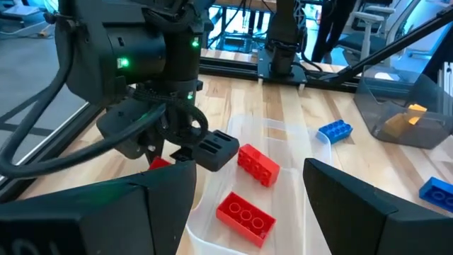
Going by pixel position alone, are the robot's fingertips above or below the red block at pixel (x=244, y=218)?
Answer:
In the 2D image, the robot's fingertips are above the red block at pixel (x=244, y=218).
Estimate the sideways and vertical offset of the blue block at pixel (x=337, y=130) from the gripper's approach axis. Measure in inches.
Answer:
You'd move 7.6in right and 3.7in down.
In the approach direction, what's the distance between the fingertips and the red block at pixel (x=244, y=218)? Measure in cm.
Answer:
12.3cm or so.
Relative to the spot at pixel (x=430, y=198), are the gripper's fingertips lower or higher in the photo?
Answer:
In the photo, the gripper's fingertips appear higher than the spot at pixel (x=430, y=198).
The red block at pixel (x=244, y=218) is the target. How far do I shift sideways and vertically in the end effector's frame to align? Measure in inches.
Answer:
The gripper should go 0.3in right and 5.4in down.
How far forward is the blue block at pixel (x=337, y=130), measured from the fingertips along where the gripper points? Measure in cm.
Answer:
Around 30.9cm forward.
